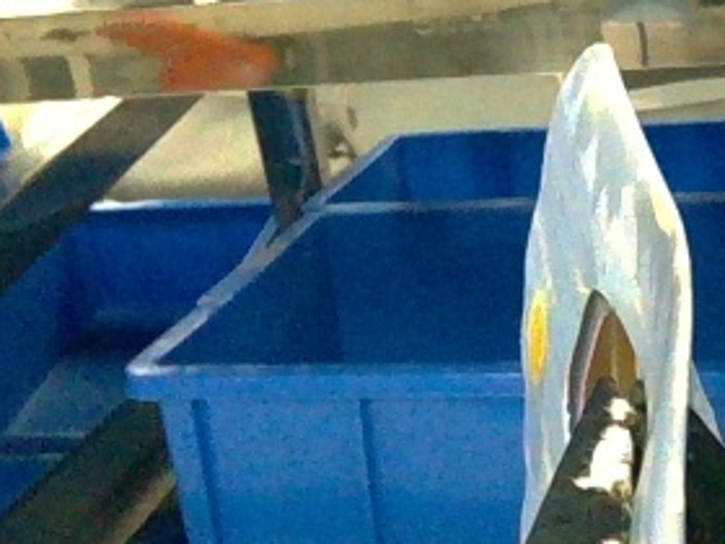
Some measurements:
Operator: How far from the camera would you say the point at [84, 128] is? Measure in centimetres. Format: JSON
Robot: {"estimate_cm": 93.7}
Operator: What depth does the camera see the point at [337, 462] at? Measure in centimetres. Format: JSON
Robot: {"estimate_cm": 61.6}
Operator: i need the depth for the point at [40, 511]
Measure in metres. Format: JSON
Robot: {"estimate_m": 0.804}
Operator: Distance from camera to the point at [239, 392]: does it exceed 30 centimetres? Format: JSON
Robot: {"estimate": true}
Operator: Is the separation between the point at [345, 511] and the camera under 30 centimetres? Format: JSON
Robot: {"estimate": false}
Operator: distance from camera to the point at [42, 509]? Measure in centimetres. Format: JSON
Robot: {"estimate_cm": 80.8}
